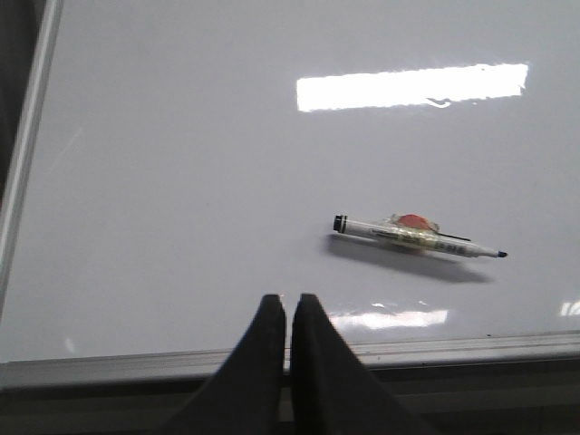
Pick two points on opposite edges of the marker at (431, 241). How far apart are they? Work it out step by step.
Real size ≈ 13.5 cm
Opposite edges: (335, 222), (504, 256)
Size in pixels = sqrt((504 - 335)^2 + (256 - 222)^2) = 172 px
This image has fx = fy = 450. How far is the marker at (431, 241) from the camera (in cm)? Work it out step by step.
Distance = focal length * real size / size in pixels = 450 * 13.5 / 172 = 35.3 cm
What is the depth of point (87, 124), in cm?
40.5
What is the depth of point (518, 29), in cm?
46.5
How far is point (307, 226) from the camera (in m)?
0.378
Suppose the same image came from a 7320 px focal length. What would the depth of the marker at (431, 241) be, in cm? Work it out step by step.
Distance = focal length * real size / size in pixels = 7320 * 13.5 / 172 = 574.5 cm
